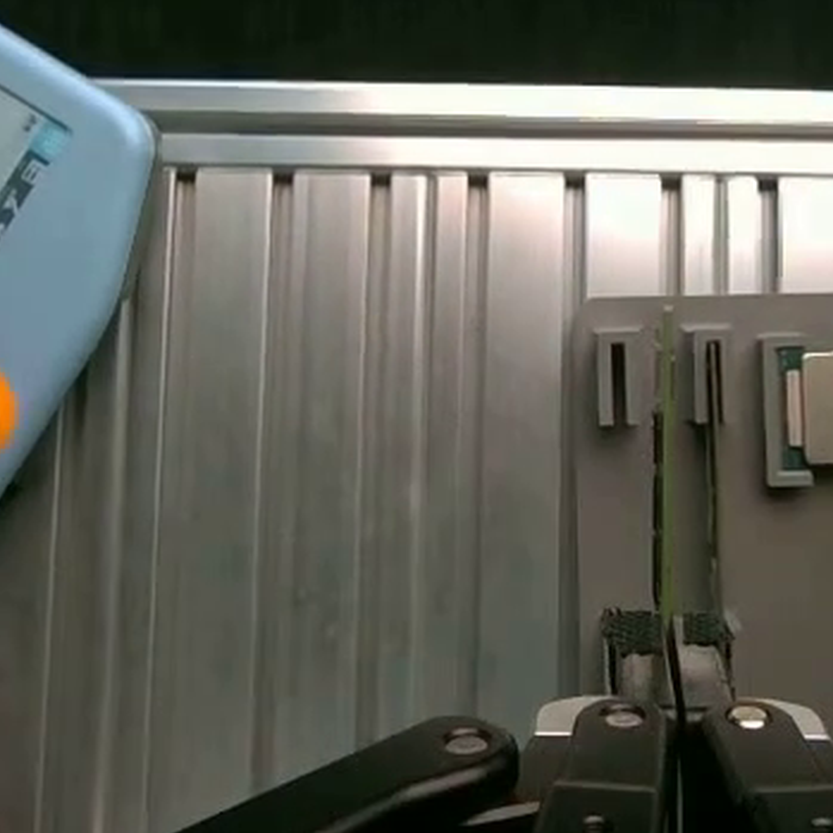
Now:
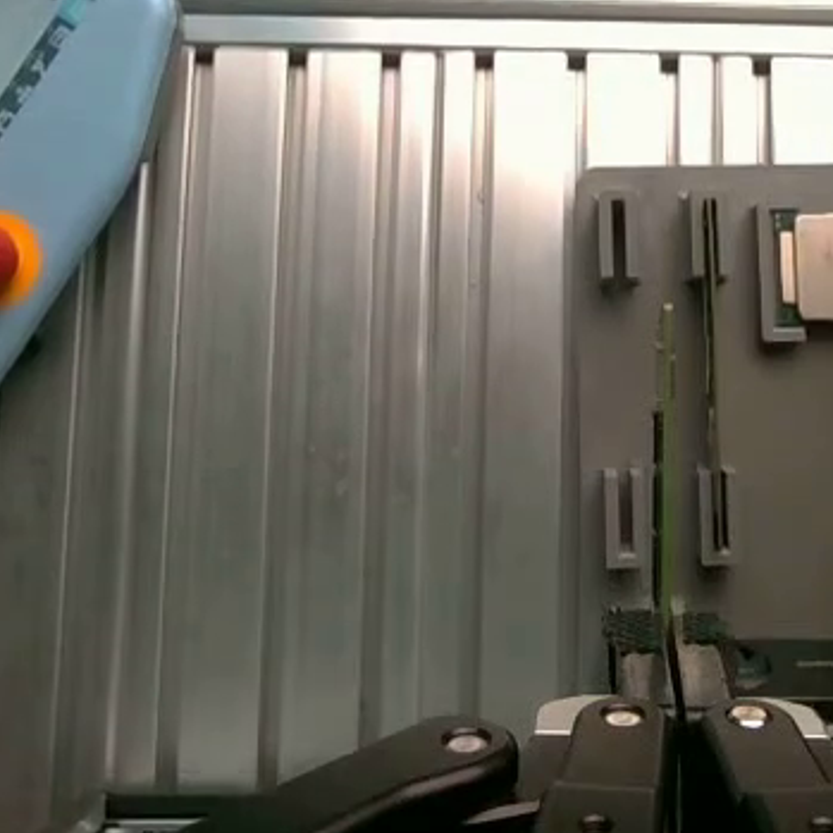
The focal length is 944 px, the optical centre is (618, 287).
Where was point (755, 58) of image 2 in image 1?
[761, 178]
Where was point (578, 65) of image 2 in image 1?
[577, 184]
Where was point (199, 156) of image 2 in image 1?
[181, 284]
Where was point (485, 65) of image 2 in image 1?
[479, 185]
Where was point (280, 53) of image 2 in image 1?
[264, 174]
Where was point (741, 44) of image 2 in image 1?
[746, 162]
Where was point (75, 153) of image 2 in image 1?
[50, 298]
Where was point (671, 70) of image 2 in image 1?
[673, 189]
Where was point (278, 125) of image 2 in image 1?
[263, 249]
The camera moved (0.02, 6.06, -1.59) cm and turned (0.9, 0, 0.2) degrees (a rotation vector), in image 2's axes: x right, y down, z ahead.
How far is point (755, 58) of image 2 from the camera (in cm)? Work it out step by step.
Match in image 1: (761, 178)
Lens distortion: small
With the camera's turn undone = (761, 178) rotated by (-0.9, 0, -0.2) degrees = (760, 193)
Shift in y = 193 - 58 = 135 px
Pixels from centre = 193 - 287 = -94 px
Depth = (focal length * move down - pixels from centre * move ahead) / shift = (944 * 6.06 - (-94) * (-1.59)) / 135 = (5720.64 - 149.46) / 135 = 5571.18 / 135 = 41.3 cm
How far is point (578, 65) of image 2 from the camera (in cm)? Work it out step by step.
Match in image 1: (577, 184)
Lens distortion: small
With the camera's turn undone = (577, 184) rotated by (-0.9, 0, -0.2) degrees = (577, 199)
Shift in y = 199 - 65 = 134 px
Pixels from centre = 199 - 287 = -88 px
Depth = (focal length * move down - pixels from centre * move ahead) / shift = (944 * 6.06 - (-88) * (-1.59)) / 134 = (5720.64 - 139.92) / 134 = 5580.72 / 134 = 41.6 cm
